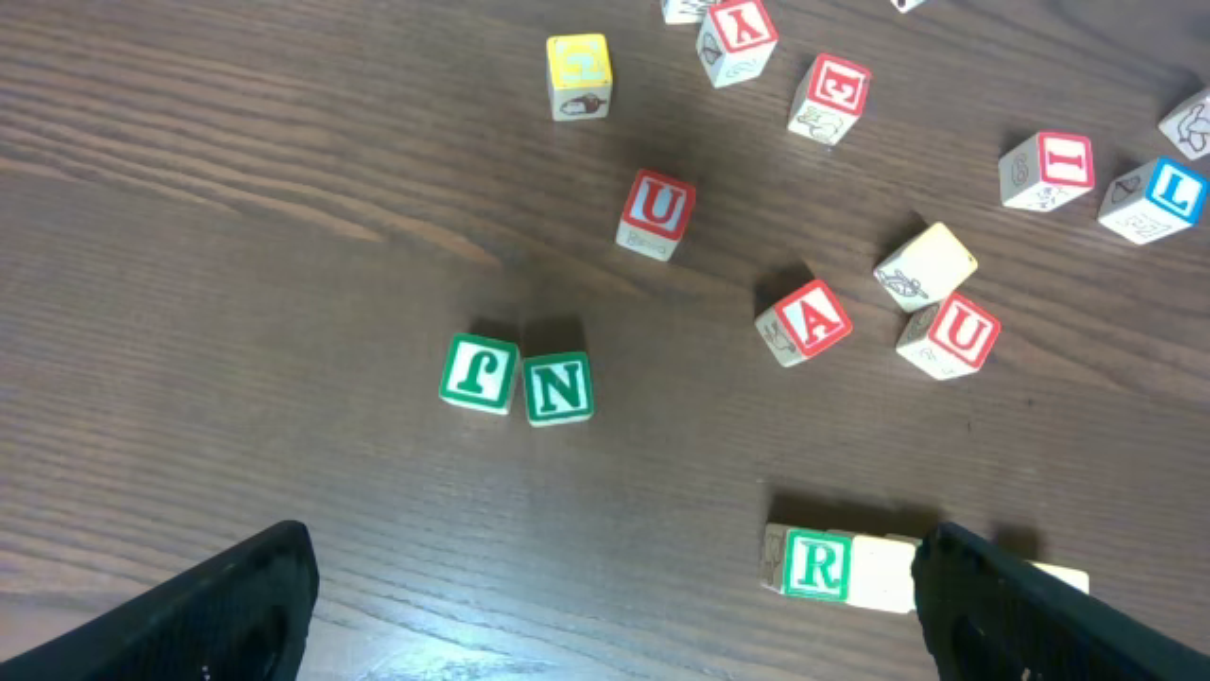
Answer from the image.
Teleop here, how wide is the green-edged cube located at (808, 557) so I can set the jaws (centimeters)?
About 3.9 cm, judging by the image.

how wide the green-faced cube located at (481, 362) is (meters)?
I'd put it at 0.030 m.

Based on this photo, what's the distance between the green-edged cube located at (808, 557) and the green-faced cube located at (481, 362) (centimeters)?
That's roughly 16.8 cm.

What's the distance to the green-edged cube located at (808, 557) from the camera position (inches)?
I'd say 10.6 in.

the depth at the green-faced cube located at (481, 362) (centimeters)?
Close to 27.3 cm.

